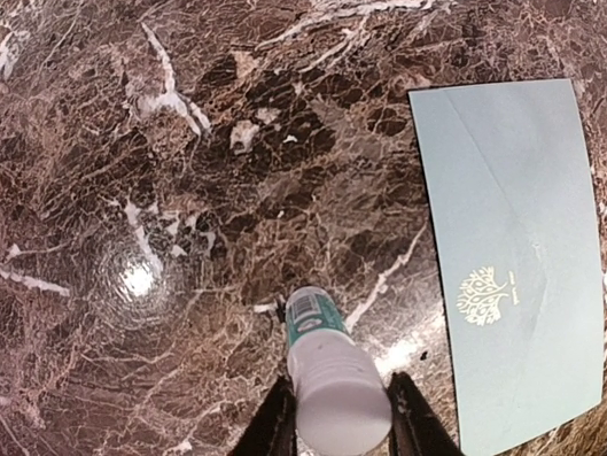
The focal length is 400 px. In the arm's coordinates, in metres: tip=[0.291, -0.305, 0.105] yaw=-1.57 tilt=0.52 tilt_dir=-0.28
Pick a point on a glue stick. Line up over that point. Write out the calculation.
Glue stick: at (326, 365)
Where the gripper would land: (344, 391)
Gap right in the image ≈ -0.005 m
Gap up in the image ≈ 0.009 m
Image right, in the arm's axes = (cos(yaw), sin(yaw)) = (cos(-1.57), sin(-1.57)) = (0.001, -1.000)
Image up, in the arm's axes = (-sin(yaw), cos(yaw)) = (1.000, 0.001)
Move = gap right × image right + gap up × image up = -0.005 × (0.001, -1.000) + 0.009 × (1.000, 0.001) = (0.009, 0.005) m
Target = tip + move = (0.291, -0.305) + (0.009, 0.005) = (0.300, -0.300) m
Length of the move = √(0.009² + 0.005²) = 0.010 m
Lined up to begin with (within 0.02 m)? 0.010 < 0.02, so yes
